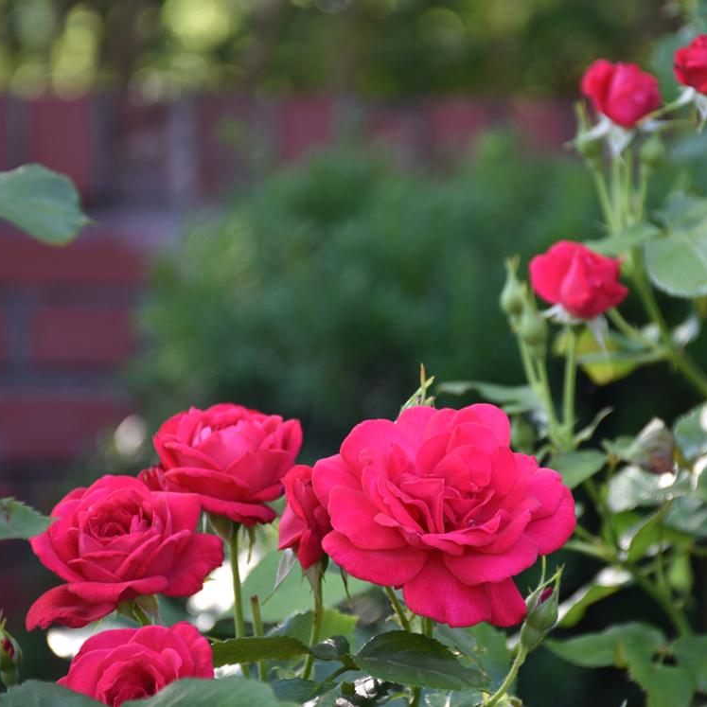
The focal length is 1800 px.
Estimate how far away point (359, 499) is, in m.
0.595
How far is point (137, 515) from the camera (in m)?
0.637
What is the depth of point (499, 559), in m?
0.588
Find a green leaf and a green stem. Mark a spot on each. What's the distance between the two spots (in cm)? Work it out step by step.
Green leaf: pixel (23, 201), depth ≈ 72.2 cm
Green stem: pixel (237, 585), depth ≈ 67.2 cm
Difference in the image plane ≈ 17.4 cm
Depth difference = 72.2 − 67.2 = 5.0 cm
Total distance = √(difference in the image plane² + depth difference²) = √(17.4² + 5.0²) = 18.1 cm
